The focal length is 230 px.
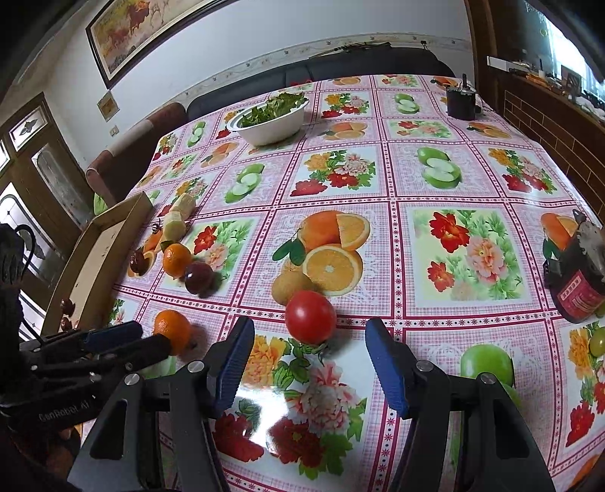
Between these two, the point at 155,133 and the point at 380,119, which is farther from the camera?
the point at 155,133

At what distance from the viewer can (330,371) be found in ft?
0.423

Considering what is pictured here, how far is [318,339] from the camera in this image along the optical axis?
4.93 inches

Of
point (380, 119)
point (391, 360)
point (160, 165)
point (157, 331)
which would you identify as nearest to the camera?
point (391, 360)

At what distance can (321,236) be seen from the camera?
0.201m

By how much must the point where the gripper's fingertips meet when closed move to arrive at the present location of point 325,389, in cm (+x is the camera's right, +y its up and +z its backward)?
(0.9, -4.0, 0.7)

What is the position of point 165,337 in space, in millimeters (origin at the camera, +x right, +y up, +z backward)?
(-97, -52, -130)

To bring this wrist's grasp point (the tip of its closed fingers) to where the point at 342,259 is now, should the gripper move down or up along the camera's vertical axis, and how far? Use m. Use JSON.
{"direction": "up", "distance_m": 0.038}

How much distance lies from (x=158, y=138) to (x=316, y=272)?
70.11 inches

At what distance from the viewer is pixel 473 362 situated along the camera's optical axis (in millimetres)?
105

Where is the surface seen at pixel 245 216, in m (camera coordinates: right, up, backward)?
(-0.070, 0.049, -0.250)

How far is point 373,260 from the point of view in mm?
172

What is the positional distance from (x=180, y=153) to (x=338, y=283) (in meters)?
0.547

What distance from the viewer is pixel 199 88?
133.9cm

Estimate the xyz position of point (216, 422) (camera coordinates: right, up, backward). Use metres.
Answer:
(-0.061, -0.107, -0.119)

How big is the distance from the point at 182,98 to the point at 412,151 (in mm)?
2069

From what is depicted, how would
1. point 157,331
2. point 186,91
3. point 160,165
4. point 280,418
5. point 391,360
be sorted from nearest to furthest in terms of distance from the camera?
point 391,360, point 280,418, point 157,331, point 160,165, point 186,91

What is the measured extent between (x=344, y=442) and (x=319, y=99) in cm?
53.8

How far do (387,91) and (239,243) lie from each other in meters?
0.443

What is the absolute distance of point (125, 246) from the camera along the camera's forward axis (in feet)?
0.908

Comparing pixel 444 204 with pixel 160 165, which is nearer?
pixel 444 204

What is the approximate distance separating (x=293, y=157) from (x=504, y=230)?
276 mm

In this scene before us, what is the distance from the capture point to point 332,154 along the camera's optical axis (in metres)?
0.285

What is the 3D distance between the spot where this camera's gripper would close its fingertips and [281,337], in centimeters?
3.4

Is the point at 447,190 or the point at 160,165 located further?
the point at 160,165

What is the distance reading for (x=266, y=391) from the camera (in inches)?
5.08

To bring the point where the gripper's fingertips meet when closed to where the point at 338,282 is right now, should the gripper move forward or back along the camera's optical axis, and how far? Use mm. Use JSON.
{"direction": "forward", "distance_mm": 39}
